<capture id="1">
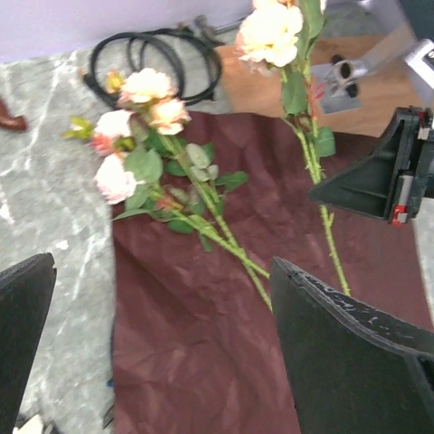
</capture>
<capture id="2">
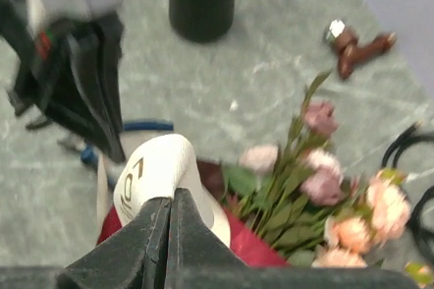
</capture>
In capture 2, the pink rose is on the right.
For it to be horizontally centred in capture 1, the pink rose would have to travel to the right.
